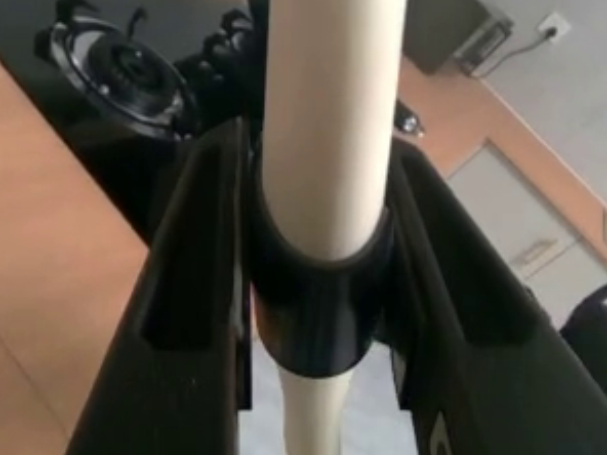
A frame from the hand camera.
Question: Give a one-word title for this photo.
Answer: Grasp

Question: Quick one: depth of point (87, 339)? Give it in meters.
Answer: 0.497

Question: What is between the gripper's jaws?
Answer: a long cream-coloured rod

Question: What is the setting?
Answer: It looks like a kitchen with wood-toned counters and pale cabinets.

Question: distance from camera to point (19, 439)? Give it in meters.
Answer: 0.411

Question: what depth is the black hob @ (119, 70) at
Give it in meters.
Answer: 0.742

